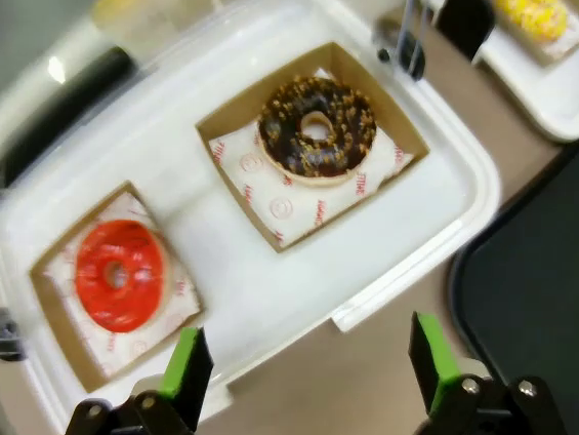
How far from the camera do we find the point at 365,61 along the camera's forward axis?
30.8 centimetres

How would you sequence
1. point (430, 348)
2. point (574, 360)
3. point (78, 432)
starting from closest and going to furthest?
point (78, 432) < point (430, 348) < point (574, 360)

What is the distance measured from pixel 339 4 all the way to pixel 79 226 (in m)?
0.32

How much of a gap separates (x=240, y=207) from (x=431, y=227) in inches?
6.26

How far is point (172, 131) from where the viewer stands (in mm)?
331

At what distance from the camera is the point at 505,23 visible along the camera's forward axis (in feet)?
0.99

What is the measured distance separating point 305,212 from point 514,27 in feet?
0.95

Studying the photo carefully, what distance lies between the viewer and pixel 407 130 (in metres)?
0.28

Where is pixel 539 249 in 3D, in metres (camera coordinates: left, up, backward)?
(-0.221, -0.026, -0.275)

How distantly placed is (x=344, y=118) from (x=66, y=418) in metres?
0.37

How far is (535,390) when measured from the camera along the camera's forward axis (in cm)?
8.0

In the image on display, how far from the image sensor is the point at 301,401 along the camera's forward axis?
0.908 feet

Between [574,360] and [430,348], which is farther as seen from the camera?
[574,360]

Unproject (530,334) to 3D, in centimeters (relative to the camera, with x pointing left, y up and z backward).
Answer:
(-20.9, -9.9, -26.2)

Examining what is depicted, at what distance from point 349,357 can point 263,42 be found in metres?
0.30

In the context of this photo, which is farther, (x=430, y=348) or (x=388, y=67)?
(x=388, y=67)

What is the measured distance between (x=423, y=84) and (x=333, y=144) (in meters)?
0.10

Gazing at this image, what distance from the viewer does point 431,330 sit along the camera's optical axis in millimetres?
119

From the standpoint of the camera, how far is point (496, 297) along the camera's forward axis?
0.27 meters

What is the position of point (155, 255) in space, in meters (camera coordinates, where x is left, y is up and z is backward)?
(0.105, -0.030, -0.277)

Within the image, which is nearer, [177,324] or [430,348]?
[430,348]

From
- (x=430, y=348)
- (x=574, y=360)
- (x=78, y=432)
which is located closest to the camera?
(x=78, y=432)

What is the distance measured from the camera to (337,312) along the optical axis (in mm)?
267
